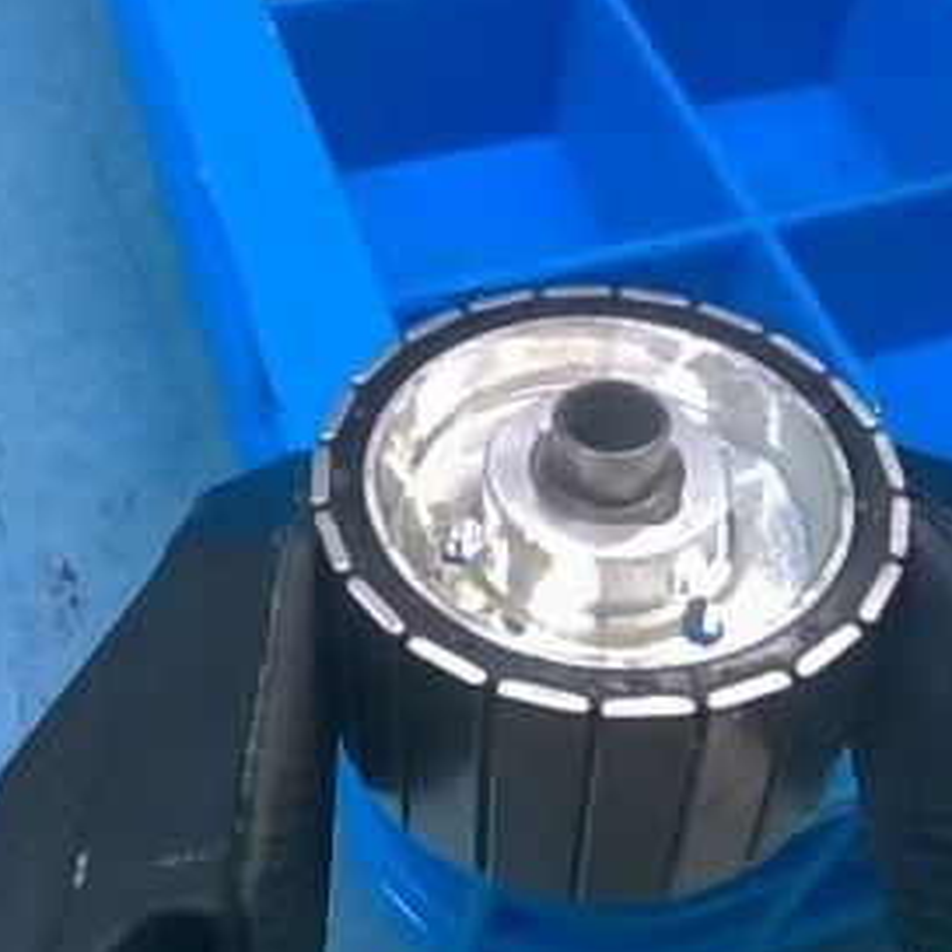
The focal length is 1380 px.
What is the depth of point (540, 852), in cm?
8.1
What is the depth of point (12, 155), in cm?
22.5
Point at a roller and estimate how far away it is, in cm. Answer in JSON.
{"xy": [603, 533], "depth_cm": 8.0}
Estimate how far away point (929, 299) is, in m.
0.194
